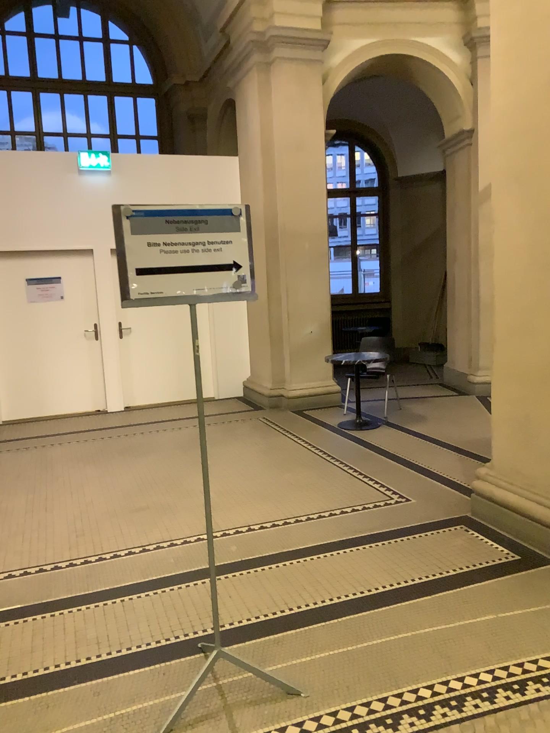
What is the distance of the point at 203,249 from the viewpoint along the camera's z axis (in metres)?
2.06

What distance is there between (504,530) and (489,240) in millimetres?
1661

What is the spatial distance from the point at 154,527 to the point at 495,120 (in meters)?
3.06

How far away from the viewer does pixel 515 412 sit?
3406 millimetres

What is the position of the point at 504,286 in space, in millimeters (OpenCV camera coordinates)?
(1293, -405, 3416)

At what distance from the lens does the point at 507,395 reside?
348 cm

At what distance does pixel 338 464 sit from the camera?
4.88 m

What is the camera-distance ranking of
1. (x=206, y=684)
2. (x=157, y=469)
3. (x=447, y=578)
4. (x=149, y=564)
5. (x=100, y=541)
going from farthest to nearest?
1. (x=157, y=469)
2. (x=100, y=541)
3. (x=149, y=564)
4. (x=447, y=578)
5. (x=206, y=684)

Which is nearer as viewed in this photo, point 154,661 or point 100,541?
point 154,661

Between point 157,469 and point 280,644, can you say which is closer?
point 280,644

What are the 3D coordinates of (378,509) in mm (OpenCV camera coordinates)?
(661, 959, 3857)

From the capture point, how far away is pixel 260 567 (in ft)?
10.3

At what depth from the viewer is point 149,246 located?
2.00m

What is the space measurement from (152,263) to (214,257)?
21 cm

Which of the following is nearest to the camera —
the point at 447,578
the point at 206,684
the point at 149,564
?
the point at 206,684

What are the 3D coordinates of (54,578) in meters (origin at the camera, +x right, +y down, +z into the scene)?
(-1.12, 1.12, 3.10)

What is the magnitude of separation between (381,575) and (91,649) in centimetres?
137

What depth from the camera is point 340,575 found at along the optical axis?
3.02 metres

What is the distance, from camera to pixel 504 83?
3207 mm

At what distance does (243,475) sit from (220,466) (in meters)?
0.29

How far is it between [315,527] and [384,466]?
4.02 ft

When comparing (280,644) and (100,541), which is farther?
(100,541)

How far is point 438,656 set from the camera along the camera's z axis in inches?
91.9
